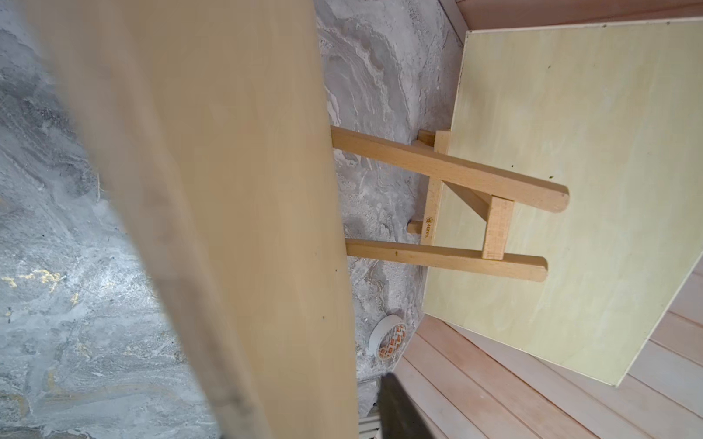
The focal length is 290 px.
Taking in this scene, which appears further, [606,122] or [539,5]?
[539,5]

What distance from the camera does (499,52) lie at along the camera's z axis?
0.371 meters

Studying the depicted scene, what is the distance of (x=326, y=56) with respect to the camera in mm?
340

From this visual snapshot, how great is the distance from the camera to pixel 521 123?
15.36 inches

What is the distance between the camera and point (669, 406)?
511mm

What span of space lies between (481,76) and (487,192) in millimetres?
235

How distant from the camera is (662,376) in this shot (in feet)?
1.716

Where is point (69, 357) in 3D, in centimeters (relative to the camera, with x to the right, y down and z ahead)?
(-29.2, 13.3, 27.8)

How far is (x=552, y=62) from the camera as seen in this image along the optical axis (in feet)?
1.157

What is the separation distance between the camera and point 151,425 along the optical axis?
1.191 feet

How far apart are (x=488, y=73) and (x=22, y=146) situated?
47.7 cm

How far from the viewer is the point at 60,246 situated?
24.4 cm

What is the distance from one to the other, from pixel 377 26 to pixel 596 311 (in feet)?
1.526

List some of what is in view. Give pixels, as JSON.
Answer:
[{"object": "easel", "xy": [451, 169]}, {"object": "board", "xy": [186, 180]}]

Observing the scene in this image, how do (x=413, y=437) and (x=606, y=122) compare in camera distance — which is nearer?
(x=413, y=437)

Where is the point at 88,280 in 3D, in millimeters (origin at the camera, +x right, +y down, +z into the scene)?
(-258, 56, 266)

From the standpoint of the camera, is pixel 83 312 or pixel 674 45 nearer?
pixel 83 312

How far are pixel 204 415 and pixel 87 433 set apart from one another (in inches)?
5.38
